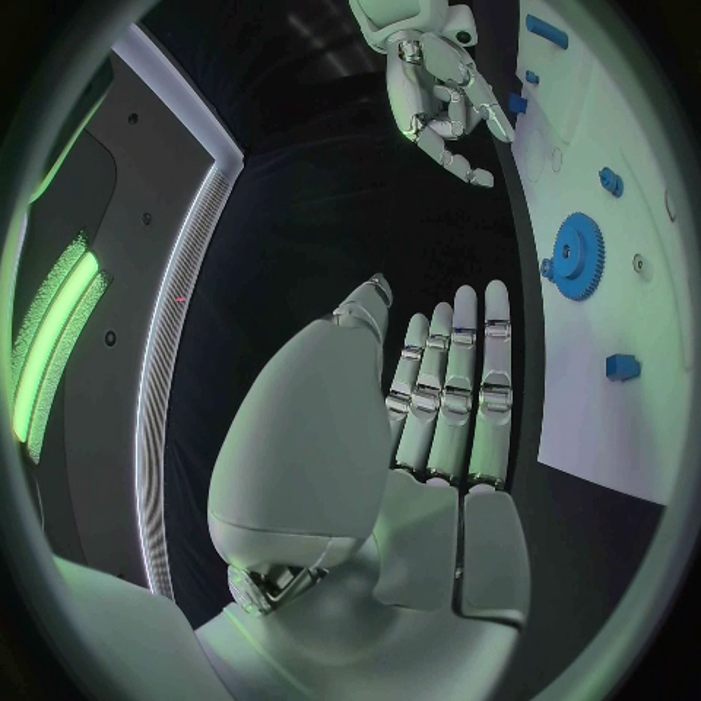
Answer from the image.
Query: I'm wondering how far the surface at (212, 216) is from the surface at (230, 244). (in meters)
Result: Roughly 0.40 m in a straight line.
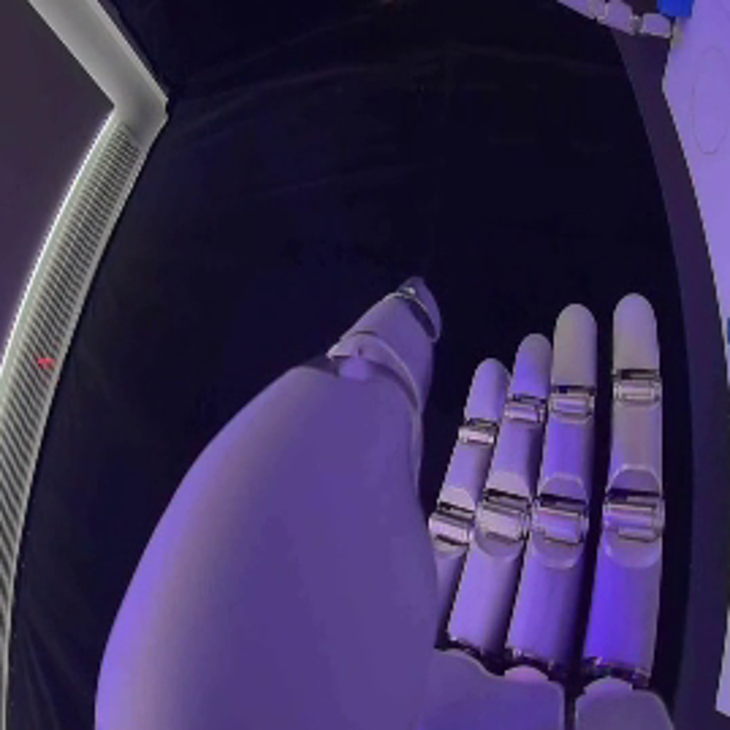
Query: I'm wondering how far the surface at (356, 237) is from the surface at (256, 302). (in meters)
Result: Roughly 0.25 m in a straight line.
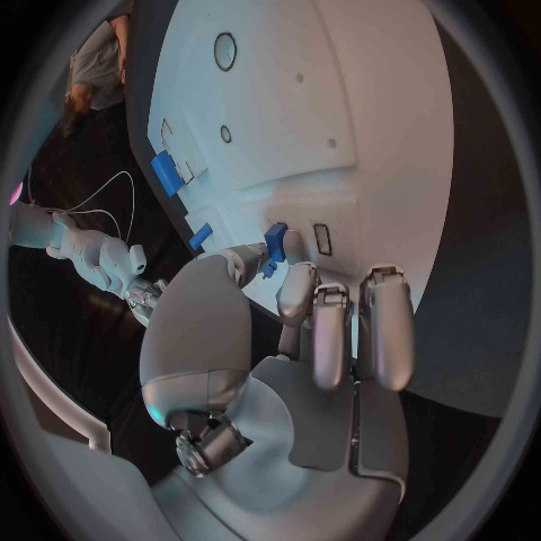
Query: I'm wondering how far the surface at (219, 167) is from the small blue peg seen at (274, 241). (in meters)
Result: Roughly 0.09 m in a straight line.
